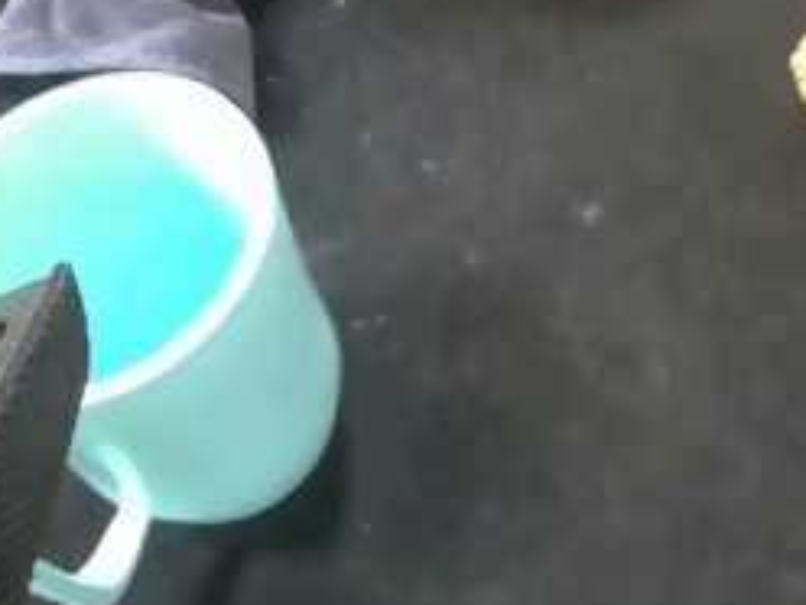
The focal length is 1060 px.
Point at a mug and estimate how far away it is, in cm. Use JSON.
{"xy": [121, 304], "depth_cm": 27.3}
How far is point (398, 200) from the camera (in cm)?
31.8
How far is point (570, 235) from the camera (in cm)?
30.1
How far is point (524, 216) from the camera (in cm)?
30.7
